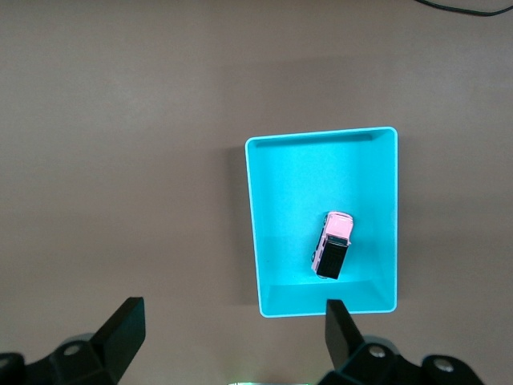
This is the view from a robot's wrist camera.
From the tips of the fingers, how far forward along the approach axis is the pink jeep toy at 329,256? 15.6 in
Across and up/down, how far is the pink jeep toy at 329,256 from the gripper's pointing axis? 5.7 in right, 4.0 in down
